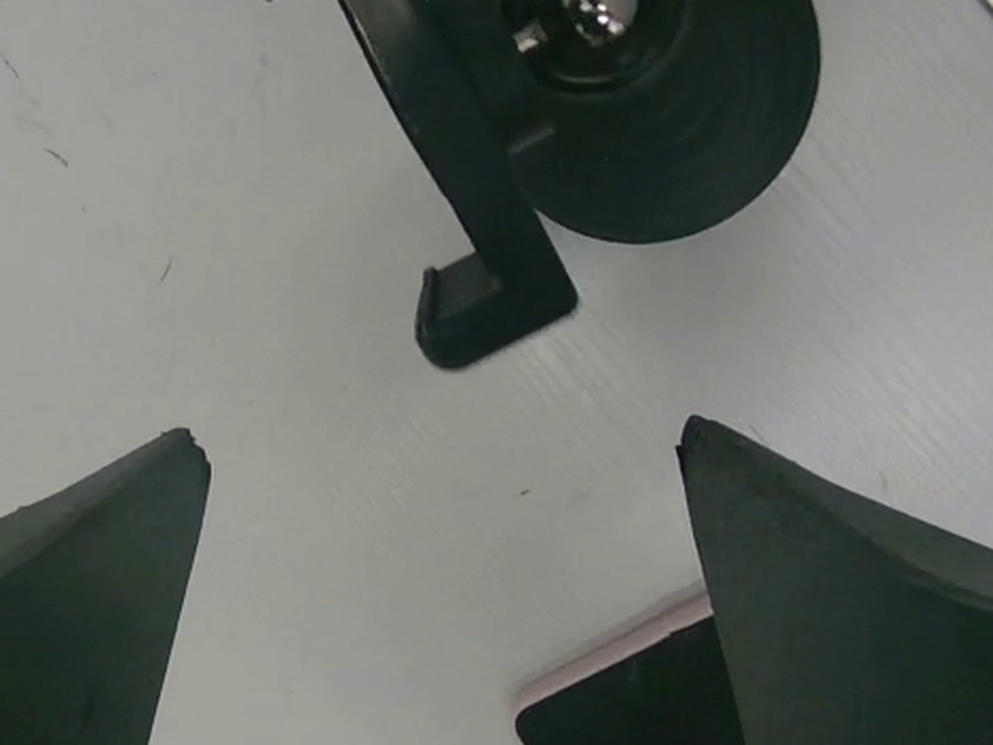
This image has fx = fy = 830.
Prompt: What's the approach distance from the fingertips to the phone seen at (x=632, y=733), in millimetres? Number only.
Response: 7

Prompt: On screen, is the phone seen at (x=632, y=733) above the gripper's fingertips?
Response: no

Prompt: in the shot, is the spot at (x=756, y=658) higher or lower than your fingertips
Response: lower

